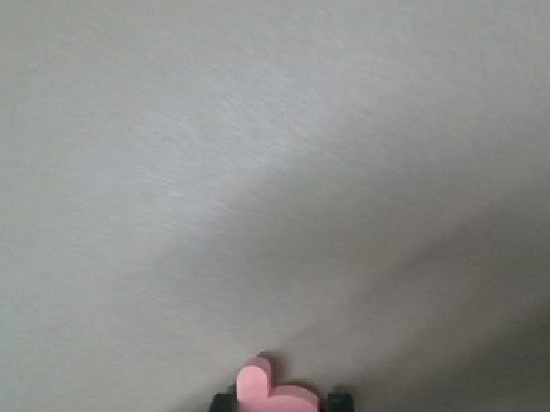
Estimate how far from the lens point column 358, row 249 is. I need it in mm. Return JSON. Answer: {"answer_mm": 158}
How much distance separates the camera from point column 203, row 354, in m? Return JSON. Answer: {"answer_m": 0.165}
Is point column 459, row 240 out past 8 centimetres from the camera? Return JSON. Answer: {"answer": true}
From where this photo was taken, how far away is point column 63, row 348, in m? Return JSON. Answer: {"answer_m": 0.171}
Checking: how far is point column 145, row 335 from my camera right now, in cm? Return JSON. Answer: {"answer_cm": 16.7}
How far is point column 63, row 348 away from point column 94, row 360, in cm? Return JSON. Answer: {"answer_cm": 1.0}
